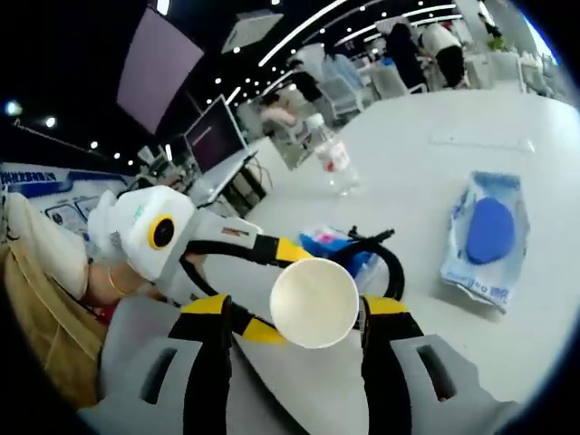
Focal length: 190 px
* **the bottle at (327,145)_width:** 0.059 metres
